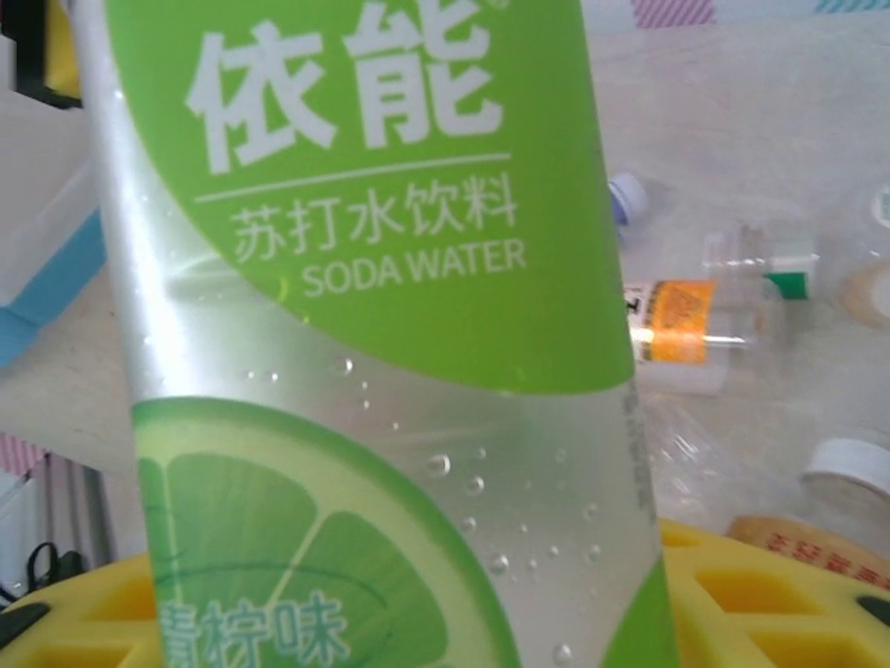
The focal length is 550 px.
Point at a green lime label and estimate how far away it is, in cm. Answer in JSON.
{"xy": [282, 571], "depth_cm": 4.9}
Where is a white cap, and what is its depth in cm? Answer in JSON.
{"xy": [854, 459], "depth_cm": 19.6}
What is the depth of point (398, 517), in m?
0.049
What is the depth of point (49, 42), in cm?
18.7
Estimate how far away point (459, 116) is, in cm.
4.8
